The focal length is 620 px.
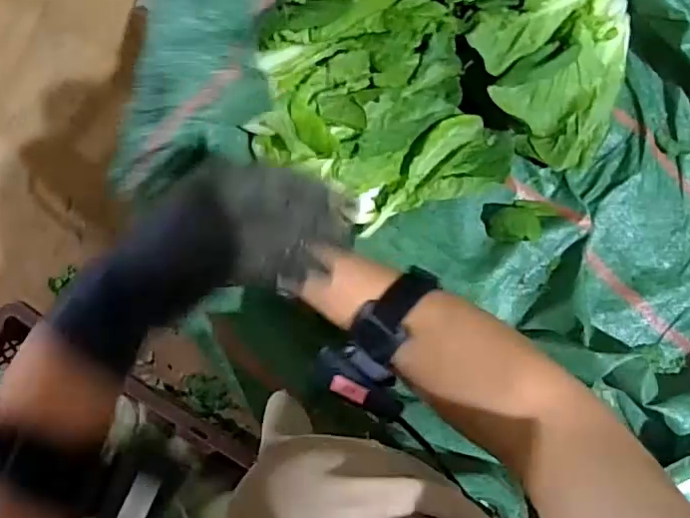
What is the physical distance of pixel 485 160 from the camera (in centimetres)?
68.4

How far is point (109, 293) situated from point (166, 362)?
0.518 m

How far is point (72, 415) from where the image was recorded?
23.4cm

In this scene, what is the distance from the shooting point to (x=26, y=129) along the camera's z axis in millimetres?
790

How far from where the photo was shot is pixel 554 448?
0.321 meters

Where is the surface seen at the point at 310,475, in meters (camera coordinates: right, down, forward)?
(-0.016, 0.110, 0.297)

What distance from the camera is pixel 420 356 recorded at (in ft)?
1.221

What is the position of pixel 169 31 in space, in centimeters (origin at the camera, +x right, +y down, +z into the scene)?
(-12.9, -17.2, 42.4)

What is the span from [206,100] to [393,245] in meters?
0.333

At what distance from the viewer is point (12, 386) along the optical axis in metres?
0.228

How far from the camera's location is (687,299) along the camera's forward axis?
671 millimetres

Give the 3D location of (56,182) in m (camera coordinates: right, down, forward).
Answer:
(-0.394, -0.109, 0.772)

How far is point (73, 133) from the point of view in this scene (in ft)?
2.548

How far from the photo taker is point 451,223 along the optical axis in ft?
2.337

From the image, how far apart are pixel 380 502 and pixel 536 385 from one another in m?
0.116

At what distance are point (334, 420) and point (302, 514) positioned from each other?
1.174 ft
